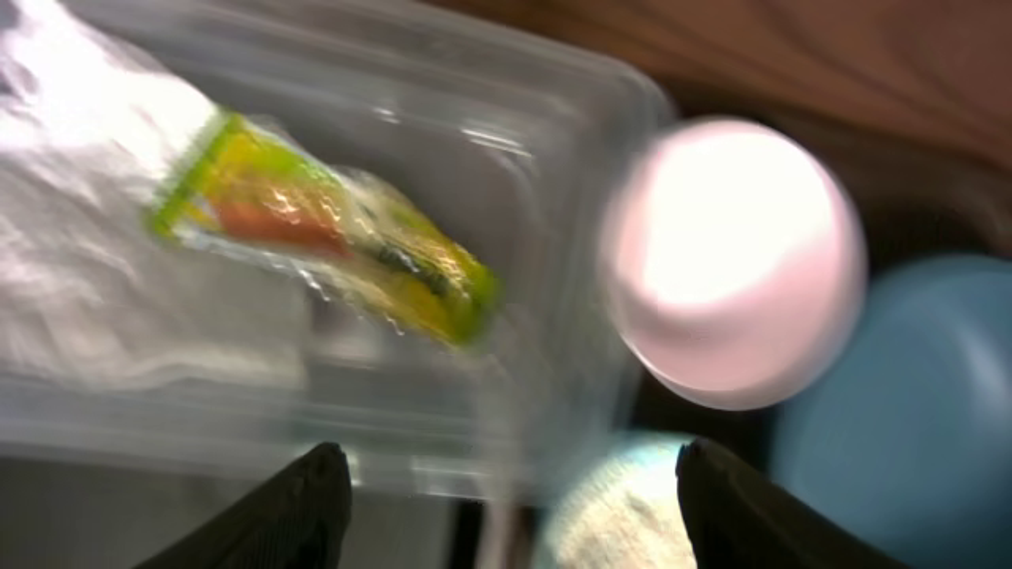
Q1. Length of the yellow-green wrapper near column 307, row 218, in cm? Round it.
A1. approximately 14 centimetres

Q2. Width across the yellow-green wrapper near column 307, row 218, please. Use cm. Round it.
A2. approximately 5 centimetres

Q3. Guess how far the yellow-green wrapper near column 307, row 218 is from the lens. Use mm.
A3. approximately 212 millimetres

